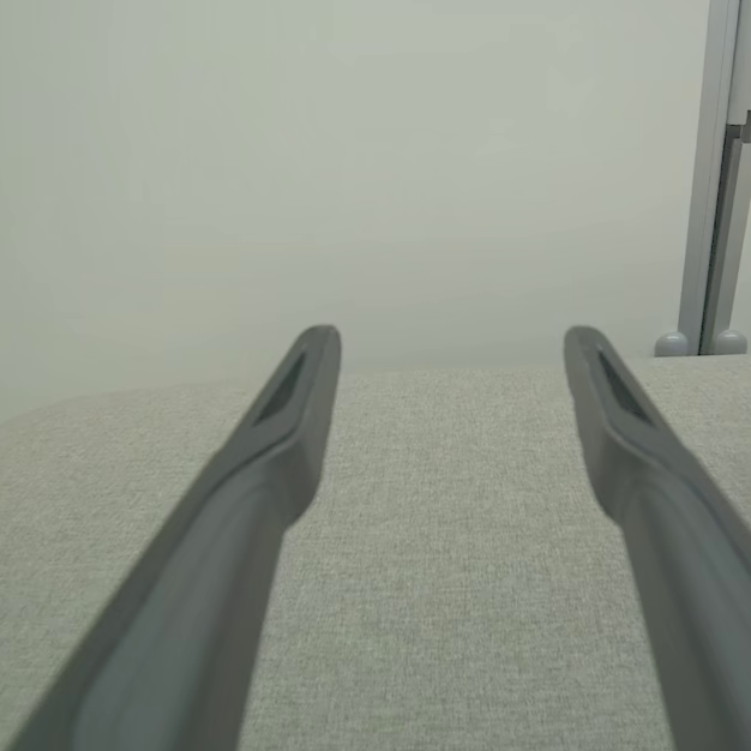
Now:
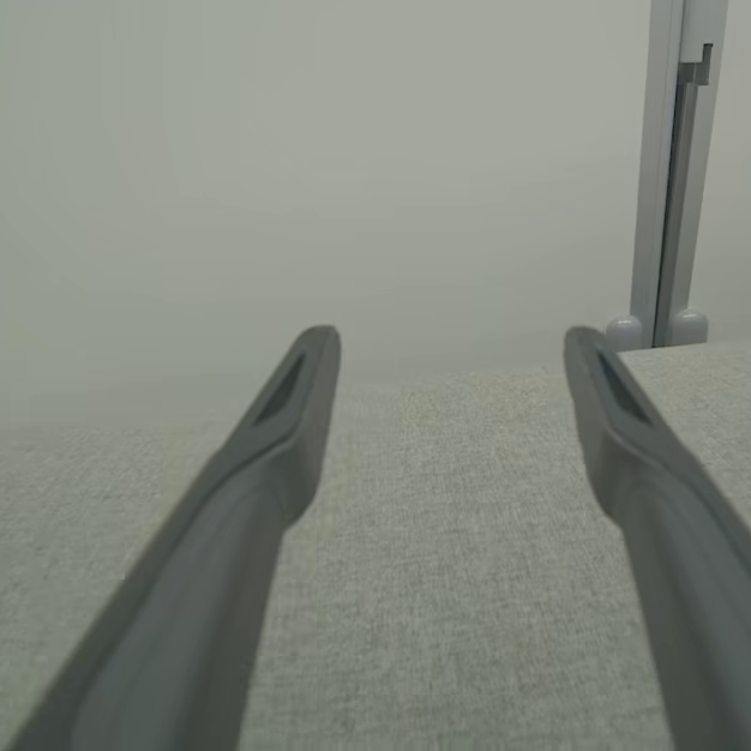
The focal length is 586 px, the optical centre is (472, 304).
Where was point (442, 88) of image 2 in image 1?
[528, 142]
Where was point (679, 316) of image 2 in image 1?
[721, 335]
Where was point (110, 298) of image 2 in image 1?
[262, 293]
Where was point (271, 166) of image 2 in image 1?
[392, 198]
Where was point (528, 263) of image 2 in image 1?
[591, 283]
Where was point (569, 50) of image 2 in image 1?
[633, 114]
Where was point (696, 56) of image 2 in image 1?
[741, 120]
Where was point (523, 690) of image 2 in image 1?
[561, 523]
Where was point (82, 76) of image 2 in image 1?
[258, 127]
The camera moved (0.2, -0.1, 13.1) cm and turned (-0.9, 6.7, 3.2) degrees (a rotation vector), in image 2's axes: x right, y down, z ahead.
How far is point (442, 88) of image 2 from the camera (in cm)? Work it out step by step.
In image 1: (528, 142)
Lens distortion: small
Without the rotation = (528, 142) rotated by (0.9, -6.7, -3.2) degrees = (450, 132)
Disparity in y = 132 − 88 = 44 px
Pixels from centre = 132 − 304 = -172 px
Depth = (focal length × move down − pixels from centre × move ahead) ÷ disparity = (586 × (-0.1) − (-172) × 13.1) ÷ 44 = (-58.6 − (-2253.2)) ÷ 44 = 2194.6 ÷ 44 = 49.9 cm
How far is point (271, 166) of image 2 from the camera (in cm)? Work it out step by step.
In image 1: (392, 198)
Lens distortion: small
Without the rotation = (392, 198) rotated by (0.9, -6.7, -3.2) degrees = (314, 193)
Disparity in x = 314 − 271 = 43 px
Pixels from centre = 314 − 472 = -158 px
Depth = (focal length × move right − pixels from centre × move ahead) ÷ disparity = (586 × 0.2 − (-158) × 13.1) ÷ 43 = (117.2 − (-2069.8)) ÷ 43 = 2187 ÷ 43 = 50.9 cm
